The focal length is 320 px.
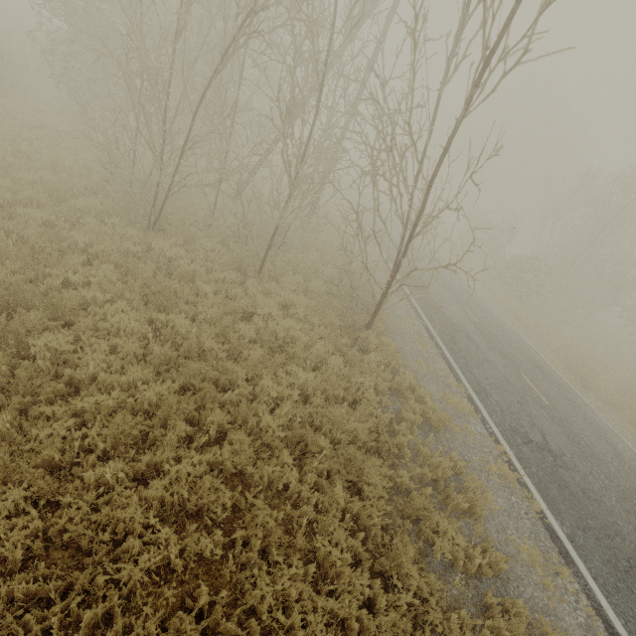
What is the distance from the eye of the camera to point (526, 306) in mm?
23719

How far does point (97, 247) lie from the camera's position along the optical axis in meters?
7.64

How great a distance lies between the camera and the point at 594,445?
10289 mm

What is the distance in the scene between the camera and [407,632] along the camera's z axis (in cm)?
434

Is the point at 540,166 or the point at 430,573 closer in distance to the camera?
the point at 430,573

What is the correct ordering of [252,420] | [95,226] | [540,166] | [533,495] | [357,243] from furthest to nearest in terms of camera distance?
[540,166], [357,243], [95,226], [533,495], [252,420]

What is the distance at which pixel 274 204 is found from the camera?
11.4 m

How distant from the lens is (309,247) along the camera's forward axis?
45.7 ft

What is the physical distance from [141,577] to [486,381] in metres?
10.6

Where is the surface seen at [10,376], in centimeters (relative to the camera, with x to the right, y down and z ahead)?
(-479, 90, 495)

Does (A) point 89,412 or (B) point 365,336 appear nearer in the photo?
(A) point 89,412

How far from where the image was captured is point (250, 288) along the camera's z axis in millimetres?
9078

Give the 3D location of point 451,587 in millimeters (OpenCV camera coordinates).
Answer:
(2156, 4352, 5129)

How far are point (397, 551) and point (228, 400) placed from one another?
3.70 meters

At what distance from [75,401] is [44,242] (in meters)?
4.70

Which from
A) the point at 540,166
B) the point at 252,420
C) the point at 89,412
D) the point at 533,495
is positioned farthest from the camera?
the point at 540,166

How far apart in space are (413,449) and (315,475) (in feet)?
9.05

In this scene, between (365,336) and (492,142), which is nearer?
(365,336)

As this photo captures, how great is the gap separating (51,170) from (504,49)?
1252 cm

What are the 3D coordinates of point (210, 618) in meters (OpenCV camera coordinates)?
(-1.23, 3.43, 3.63)

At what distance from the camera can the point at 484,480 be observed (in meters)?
7.34

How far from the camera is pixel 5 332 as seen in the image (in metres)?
5.40
